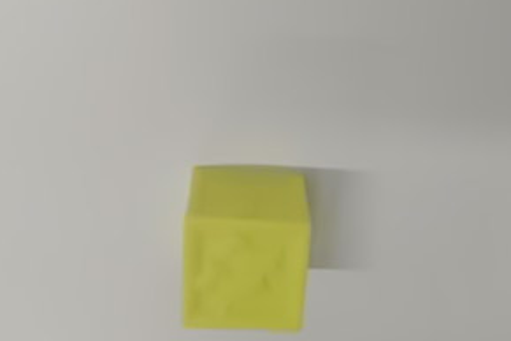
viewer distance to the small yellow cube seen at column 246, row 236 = 38.3 centimeters
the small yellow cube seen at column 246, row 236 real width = 5.4 centimeters
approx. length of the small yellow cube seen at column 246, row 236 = 7.6 centimeters
